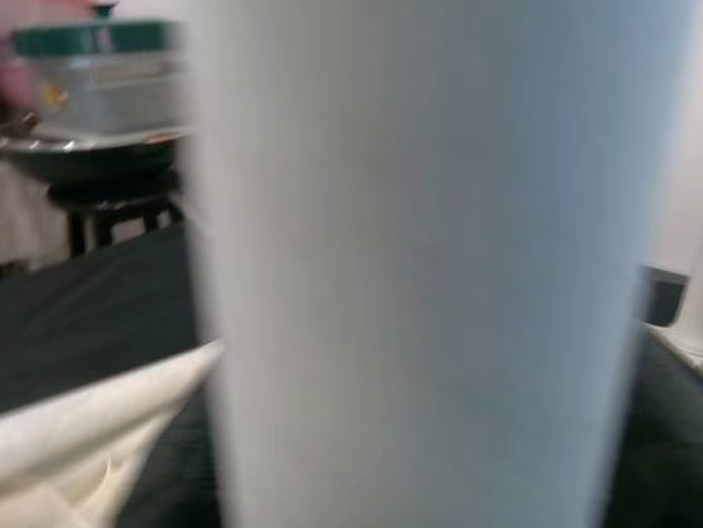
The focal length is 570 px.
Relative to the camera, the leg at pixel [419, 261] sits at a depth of 6 centimetres.
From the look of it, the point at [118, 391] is 38 centimetres from the camera.
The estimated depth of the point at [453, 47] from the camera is 5 centimetres.
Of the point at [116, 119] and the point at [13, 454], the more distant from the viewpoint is the point at [116, 119].
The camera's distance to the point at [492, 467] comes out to 7 centimetres.
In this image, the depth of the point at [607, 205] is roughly 6 centimetres.
